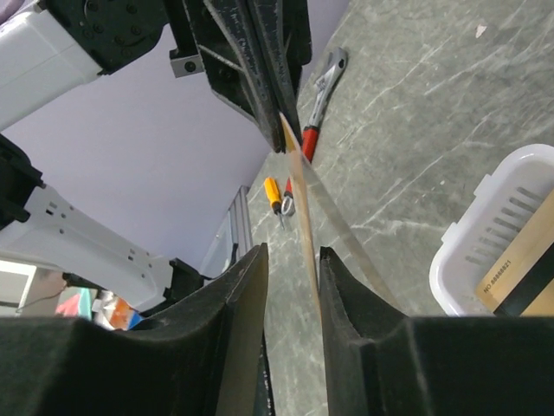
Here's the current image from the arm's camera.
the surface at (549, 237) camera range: 7.7 in.
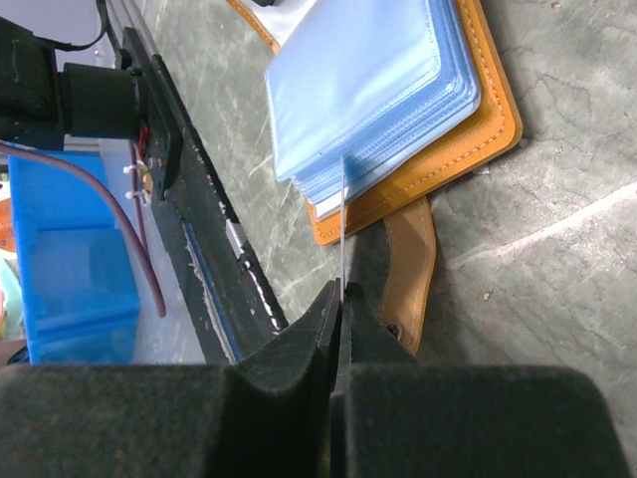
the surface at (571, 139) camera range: 3.8 in.
